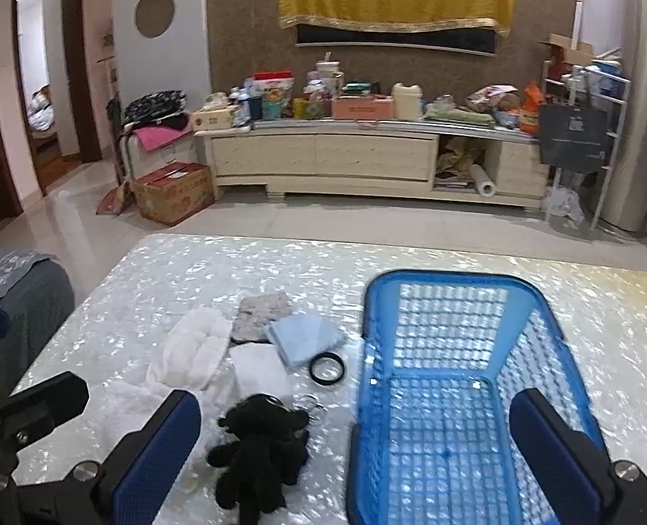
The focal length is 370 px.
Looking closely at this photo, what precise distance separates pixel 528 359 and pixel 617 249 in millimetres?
1639

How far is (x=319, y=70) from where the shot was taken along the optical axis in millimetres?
1583

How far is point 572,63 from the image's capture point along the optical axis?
4.052ft

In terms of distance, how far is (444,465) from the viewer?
30.5cm

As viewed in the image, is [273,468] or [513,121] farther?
[513,121]

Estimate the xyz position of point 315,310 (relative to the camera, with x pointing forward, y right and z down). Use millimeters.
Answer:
(507, -11, 66)

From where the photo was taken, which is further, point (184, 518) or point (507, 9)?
point (507, 9)

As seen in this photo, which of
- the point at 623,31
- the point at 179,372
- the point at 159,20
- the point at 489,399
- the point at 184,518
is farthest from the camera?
the point at 159,20

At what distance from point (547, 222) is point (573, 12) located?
1180 millimetres

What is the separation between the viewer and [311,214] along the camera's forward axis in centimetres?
166.6

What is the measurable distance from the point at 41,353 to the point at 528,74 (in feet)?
7.029

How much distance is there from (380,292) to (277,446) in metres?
0.172

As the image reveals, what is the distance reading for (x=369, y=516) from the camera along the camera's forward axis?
0.168 metres

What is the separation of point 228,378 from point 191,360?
0.060 meters

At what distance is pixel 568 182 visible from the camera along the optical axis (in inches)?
62.54

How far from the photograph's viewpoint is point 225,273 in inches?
23.32

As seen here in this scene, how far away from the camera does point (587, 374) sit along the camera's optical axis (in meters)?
0.368

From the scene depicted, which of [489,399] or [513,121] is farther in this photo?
[513,121]

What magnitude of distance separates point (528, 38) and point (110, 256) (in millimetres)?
2288

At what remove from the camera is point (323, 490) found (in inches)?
11.56

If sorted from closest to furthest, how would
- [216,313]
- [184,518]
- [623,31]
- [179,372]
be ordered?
[184,518] < [179,372] < [216,313] < [623,31]

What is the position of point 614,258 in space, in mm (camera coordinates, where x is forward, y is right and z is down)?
(1317, 1331, -39)

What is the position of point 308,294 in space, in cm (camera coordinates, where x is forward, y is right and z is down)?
(53.9, -2.2, 4.6)
